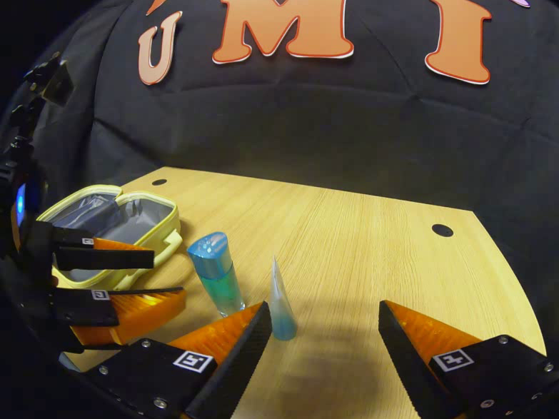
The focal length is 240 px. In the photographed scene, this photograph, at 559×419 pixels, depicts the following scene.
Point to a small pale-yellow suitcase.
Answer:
[113,224]

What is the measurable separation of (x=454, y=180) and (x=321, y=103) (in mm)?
380

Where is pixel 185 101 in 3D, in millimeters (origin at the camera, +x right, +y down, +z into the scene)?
(-294, -366, 600)

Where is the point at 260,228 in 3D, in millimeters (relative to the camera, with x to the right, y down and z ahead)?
(-37, 42, 469)

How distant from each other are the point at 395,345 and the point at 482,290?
32.6 centimetres

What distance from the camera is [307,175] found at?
0.61 meters

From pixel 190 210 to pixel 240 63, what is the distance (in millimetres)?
424

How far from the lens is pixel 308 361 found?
0.21 m

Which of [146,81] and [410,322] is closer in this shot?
[410,322]

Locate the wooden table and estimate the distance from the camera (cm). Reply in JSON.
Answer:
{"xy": [363, 242], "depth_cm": 41.2}

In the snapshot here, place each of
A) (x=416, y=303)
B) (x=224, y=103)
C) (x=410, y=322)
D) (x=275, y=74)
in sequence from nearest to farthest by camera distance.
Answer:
(x=410, y=322)
(x=416, y=303)
(x=275, y=74)
(x=224, y=103)

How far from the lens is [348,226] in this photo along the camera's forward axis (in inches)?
18.12

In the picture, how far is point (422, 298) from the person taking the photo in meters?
0.28

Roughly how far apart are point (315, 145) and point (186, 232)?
37.1cm

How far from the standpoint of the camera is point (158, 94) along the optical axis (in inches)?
24.24

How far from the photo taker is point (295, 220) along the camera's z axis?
0.49m

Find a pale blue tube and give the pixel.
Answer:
(280, 299)

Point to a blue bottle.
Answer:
(216, 274)

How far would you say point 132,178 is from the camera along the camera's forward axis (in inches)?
30.44

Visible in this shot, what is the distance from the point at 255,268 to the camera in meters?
0.37

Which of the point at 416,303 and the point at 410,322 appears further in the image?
the point at 416,303
